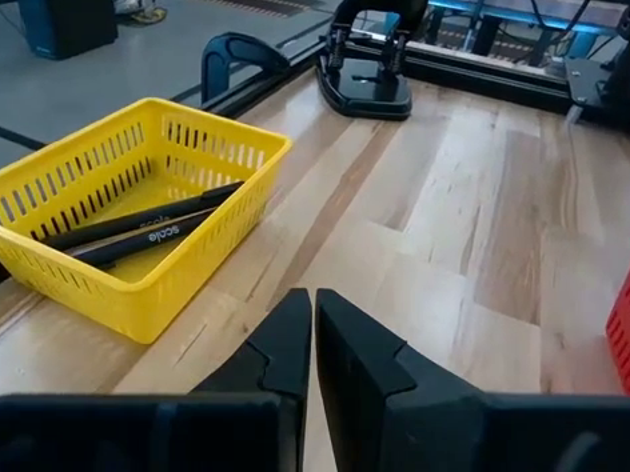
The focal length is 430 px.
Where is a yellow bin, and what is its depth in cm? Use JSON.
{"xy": [164, 151], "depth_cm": 30.9}
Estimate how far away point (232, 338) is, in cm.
21.9
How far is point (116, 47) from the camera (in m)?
3.108
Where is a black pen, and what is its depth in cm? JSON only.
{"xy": [156, 216], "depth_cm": 25.6}
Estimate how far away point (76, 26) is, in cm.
286.1
